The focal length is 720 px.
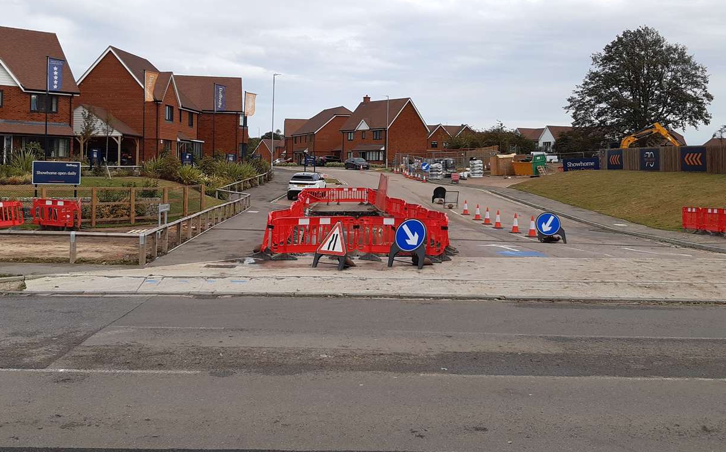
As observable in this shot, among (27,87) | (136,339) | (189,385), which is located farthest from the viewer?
(27,87)

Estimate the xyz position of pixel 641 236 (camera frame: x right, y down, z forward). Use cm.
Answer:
(1057, 40, 2814)

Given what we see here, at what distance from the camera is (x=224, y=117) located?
6818 cm

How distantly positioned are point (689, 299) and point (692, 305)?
0.33 meters

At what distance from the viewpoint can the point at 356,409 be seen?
6.84 m

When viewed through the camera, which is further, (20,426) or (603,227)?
(603,227)

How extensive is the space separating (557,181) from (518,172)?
1070 cm

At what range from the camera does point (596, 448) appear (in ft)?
20.0

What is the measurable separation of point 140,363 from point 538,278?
9843 millimetres

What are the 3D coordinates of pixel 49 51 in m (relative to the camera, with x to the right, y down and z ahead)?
(-22.61, -12.58, 50.22)

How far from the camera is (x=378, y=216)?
20621mm

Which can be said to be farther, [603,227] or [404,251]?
[603,227]

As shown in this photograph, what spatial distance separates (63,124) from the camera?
48.5 meters

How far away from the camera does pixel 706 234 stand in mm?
27467

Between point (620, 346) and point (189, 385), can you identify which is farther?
point (620, 346)

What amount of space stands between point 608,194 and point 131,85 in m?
35.4

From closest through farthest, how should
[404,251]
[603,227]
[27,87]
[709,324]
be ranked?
[709,324] → [404,251] → [603,227] → [27,87]

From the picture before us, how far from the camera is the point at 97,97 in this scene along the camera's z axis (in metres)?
54.3

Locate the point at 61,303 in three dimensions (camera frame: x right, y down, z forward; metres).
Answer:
(-5.26, 1.35, 12.24)

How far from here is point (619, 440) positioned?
627 centimetres

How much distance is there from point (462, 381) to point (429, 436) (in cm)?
183

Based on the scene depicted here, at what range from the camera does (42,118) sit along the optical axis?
47.7 m

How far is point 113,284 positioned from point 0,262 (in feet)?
15.2
